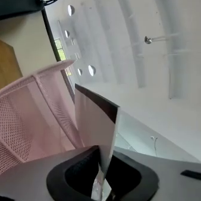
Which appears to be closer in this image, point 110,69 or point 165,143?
point 165,143

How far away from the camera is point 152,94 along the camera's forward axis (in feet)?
9.440

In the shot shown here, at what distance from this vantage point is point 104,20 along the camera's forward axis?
3376 mm

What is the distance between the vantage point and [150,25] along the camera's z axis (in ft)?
6.660

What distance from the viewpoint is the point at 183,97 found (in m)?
2.015

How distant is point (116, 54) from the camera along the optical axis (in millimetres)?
3937

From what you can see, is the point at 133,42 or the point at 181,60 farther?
the point at 133,42

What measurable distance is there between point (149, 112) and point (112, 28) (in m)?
3.778

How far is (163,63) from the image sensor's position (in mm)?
2090

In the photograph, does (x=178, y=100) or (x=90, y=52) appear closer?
(x=178, y=100)

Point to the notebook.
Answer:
[94,125]

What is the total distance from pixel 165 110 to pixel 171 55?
4.799ft

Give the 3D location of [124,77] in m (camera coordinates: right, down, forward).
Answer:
(1.155, -1.133, 4.166)

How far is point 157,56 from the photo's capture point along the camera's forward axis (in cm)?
234.3

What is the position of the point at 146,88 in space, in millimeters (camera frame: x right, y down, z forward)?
(1820, -469, 3360)

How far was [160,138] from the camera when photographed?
1.528 metres

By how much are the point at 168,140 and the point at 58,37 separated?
26.850 feet

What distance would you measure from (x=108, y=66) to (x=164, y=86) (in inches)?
124.81
